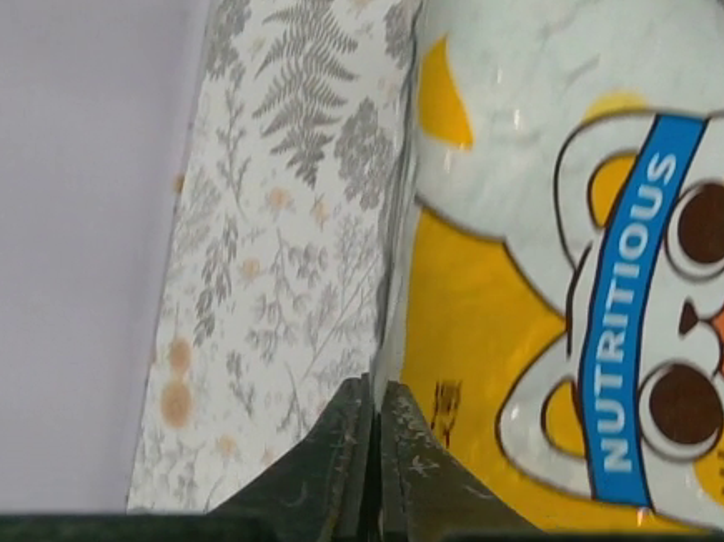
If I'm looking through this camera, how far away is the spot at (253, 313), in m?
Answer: ~0.546 m
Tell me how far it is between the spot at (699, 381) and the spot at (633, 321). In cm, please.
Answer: ~2.8 cm
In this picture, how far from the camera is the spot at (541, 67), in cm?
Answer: ~16.3 cm
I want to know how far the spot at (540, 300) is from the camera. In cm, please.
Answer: ~17.1 cm
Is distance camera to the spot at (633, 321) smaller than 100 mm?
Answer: no
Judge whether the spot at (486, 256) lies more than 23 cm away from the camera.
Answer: no
